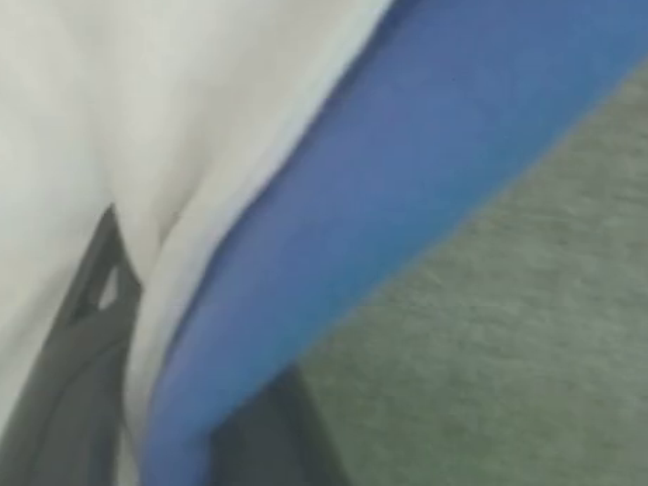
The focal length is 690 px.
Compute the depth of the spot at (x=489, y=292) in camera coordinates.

~11.0 centimeters

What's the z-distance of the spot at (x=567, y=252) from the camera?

~10.9 centimeters

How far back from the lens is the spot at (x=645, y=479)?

~11.4 centimeters

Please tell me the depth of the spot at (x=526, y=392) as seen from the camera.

~11.2 centimeters

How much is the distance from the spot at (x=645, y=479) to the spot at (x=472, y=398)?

~2.5 centimeters

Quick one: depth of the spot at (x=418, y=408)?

~11.2 centimeters

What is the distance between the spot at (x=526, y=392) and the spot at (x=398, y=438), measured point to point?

~1.9 centimeters

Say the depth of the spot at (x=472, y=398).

~11.2 centimeters

